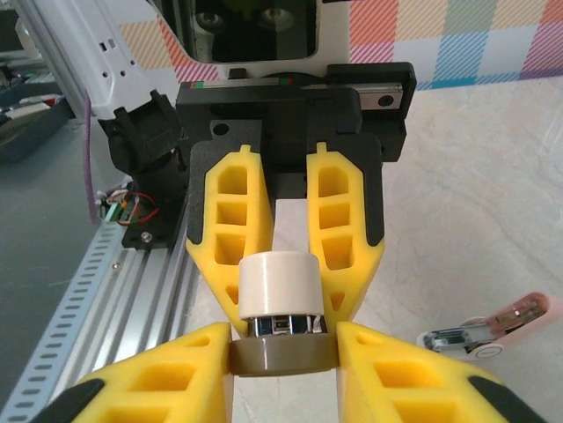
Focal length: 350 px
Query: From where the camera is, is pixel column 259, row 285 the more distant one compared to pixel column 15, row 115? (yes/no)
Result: No
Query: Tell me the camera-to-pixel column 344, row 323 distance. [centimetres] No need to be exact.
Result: 9cm
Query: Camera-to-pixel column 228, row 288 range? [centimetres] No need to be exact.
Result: 12cm
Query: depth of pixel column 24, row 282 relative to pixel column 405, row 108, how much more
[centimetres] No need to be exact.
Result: 27cm
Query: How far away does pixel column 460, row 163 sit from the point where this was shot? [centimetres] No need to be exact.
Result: 49cm
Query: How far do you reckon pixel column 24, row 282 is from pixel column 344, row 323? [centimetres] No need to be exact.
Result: 47cm
